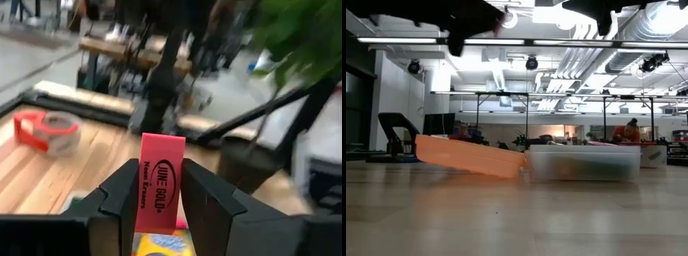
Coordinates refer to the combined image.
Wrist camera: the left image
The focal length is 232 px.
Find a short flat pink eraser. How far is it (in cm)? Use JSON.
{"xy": [160, 178], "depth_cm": 10.0}
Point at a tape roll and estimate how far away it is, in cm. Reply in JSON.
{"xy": [46, 132], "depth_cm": 45.8}
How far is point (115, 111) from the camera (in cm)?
69.0
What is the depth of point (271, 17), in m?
0.300
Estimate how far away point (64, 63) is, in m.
3.788
